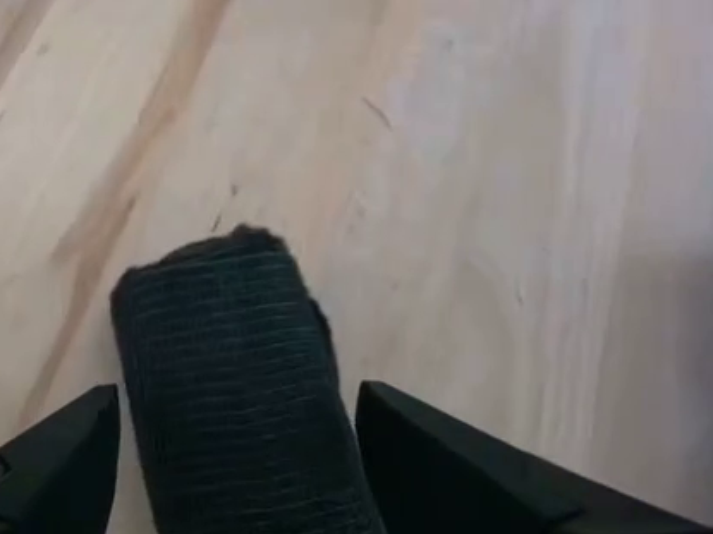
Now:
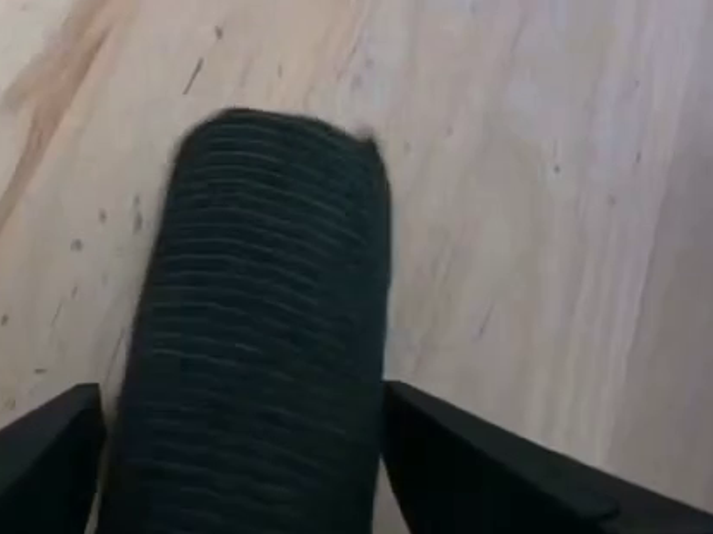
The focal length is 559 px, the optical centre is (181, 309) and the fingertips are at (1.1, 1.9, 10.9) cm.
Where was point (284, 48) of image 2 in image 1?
[288, 204]
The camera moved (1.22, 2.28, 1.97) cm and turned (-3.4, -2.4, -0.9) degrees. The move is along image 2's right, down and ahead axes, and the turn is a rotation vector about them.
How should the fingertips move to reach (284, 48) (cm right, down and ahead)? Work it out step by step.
Match in image 1: (288, 204)
Lens distortion: small
Corrected for the turn = (288, 204) rotated by (3.4, 2.4, 0.9) degrees = (316, 170)
Parallax in y = 170 - 48 = 122 px
Pixels from centre = 170 - 309 = -139 px
Depth = (focal length * move down - pixels from centre * move ahead) / parallax = (559 * 2.28 - (-139) * 1.97) / 122 = (1274.52 - (-273.83)) / 122 = 1548.35 / 122 = 12.7 cm
Right of the camera = (x - centre x) * depth / focal length = (284 - 181) * 12.7 / 559 = 2.3 cm
Down from the camera = (y - centre y) * depth / focal length = (48 - 309) * 12.7 / 559 = -5.9 cm
Offset = (right, down, depth) - fingertips = (2.3, -5.9, 12.7) - (1.1, 1.9, 10.9) = (1.2, -7.8, 1.8) cm
Is that point where the fingertips would close? no
